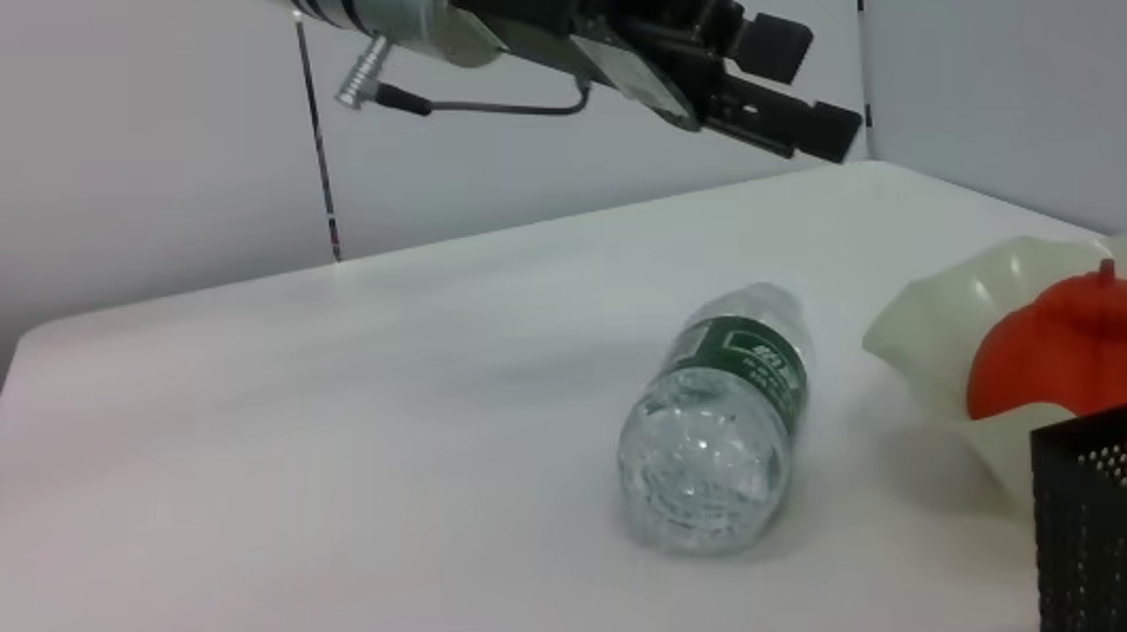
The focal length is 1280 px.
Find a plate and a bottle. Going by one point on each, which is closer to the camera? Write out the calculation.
Plate: pixel (939, 325), depth ≈ 51.5 cm
Bottle: pixel (712, 437), depth ≈ 43.8 cm
Comparison: 43.8 < 51.5
Closer: bottle
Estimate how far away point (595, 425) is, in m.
0.565
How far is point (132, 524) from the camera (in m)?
0.515
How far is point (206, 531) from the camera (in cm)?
50.5
